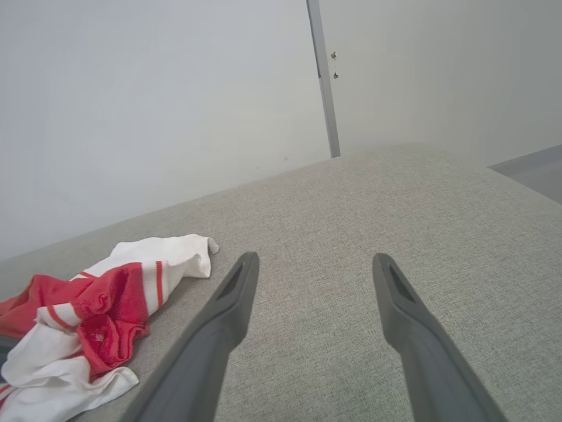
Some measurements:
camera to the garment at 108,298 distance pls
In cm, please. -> ~20.8 cm
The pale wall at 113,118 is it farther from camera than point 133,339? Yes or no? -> yes
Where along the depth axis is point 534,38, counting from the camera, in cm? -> ~65.6 cm
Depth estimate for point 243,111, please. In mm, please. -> ~572 mm
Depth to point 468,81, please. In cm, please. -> ~67.5 cm
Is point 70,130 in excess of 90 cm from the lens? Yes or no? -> no
